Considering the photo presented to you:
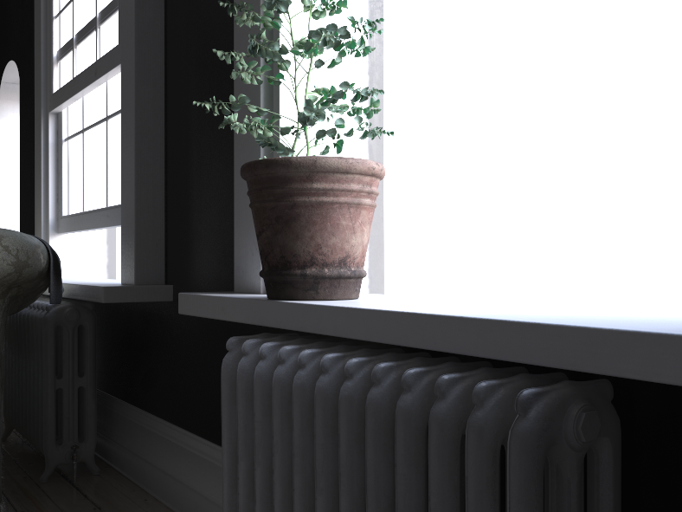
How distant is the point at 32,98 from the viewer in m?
5.38

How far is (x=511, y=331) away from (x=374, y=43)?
1.55 metres

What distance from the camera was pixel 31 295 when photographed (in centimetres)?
321

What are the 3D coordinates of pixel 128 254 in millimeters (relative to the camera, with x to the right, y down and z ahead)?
(-907, -7, 3251)

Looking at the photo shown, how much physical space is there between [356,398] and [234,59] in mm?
1007

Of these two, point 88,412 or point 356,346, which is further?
point 88,412

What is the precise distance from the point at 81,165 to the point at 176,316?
1509 mm

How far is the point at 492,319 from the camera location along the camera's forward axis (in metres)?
1.27

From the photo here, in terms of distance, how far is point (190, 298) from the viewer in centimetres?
230

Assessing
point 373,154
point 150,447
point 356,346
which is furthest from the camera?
point 150,447

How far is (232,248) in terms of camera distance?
8.98ft

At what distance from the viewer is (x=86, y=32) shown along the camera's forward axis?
3.96 metres

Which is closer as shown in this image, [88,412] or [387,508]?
[387,508]

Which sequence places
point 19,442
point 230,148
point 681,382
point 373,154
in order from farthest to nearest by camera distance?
point 19,442 > point 230,148 > point 373,154 > point 681,382

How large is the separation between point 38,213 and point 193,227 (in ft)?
6.69

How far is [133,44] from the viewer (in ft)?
10.5

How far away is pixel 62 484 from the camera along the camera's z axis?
3.44 metres

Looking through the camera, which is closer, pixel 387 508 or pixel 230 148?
pixel 387 508

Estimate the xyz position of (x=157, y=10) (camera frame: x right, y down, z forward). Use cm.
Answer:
(-78, -104, 326)

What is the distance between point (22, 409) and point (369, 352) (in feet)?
9.55

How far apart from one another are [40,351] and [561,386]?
295 cm

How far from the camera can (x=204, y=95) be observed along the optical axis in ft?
9.65

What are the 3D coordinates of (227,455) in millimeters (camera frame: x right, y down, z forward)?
(-283, 496, 1897)
